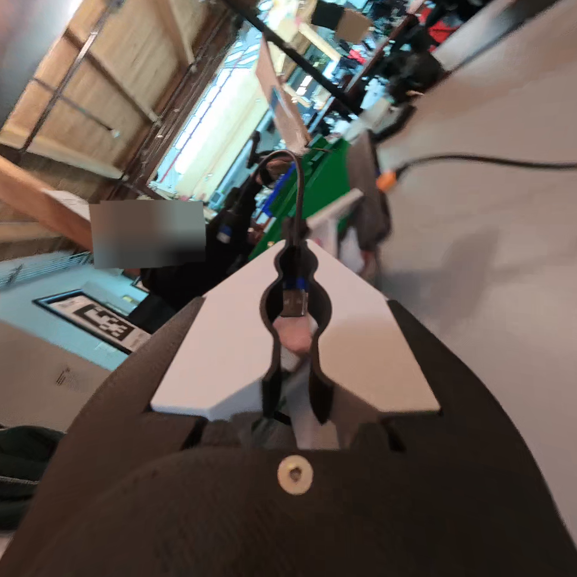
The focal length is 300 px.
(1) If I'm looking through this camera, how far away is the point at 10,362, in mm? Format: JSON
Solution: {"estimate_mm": 3679}
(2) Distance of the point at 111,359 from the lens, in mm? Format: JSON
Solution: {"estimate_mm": 4100}
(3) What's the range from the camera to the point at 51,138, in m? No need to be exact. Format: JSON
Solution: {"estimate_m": 3.82}
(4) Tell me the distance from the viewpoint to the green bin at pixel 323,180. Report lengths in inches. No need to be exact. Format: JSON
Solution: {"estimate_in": 20}
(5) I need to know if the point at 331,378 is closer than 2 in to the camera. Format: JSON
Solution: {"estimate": false}
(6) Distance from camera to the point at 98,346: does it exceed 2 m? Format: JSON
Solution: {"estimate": true}
